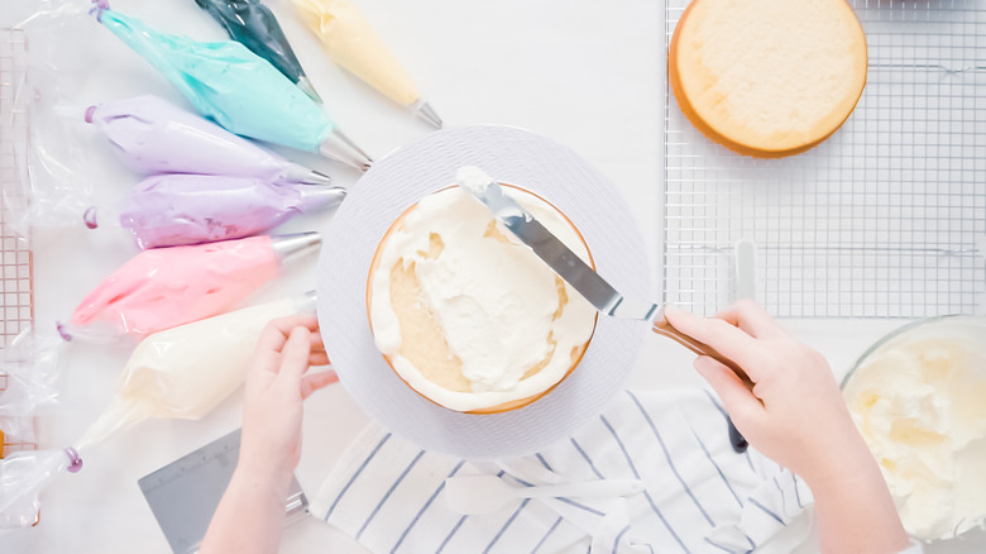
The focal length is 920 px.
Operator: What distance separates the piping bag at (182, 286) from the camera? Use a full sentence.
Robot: The piping bag at (182, 286) has a depth from the camera of 83.0 cm.
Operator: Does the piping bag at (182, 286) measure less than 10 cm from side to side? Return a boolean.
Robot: true
